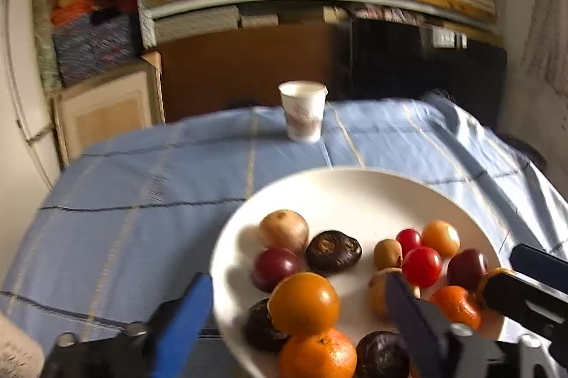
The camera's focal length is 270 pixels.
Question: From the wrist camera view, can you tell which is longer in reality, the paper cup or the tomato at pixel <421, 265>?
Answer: the paper cup

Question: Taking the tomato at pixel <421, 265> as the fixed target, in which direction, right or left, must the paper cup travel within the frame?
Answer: right

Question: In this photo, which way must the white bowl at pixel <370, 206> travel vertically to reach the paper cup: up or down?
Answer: up

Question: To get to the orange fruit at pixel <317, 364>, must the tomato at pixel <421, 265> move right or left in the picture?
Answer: left

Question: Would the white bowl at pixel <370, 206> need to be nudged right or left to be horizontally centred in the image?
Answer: left

